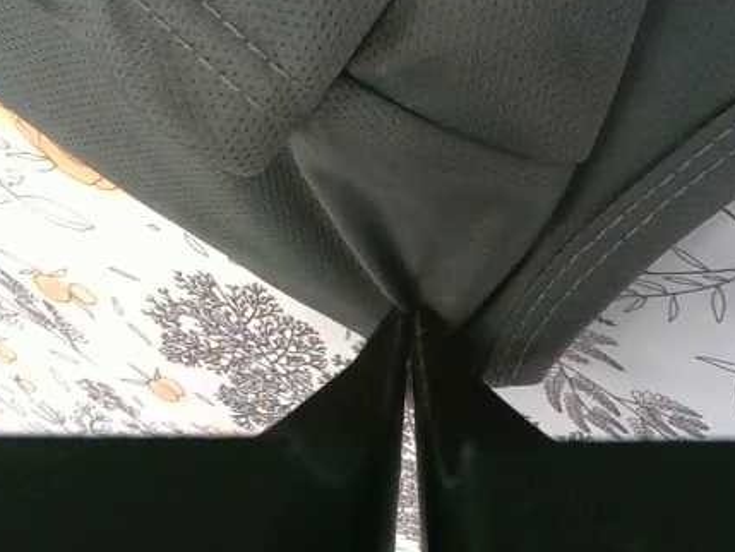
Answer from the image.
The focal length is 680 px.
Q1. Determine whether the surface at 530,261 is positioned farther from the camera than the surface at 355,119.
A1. yes

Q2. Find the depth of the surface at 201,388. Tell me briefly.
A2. 21 cm from the camera.

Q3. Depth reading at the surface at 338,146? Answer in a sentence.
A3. I'd estimate 10 cm.

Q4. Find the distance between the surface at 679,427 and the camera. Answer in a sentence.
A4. It's 15 cm away.

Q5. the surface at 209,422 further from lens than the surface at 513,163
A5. yes

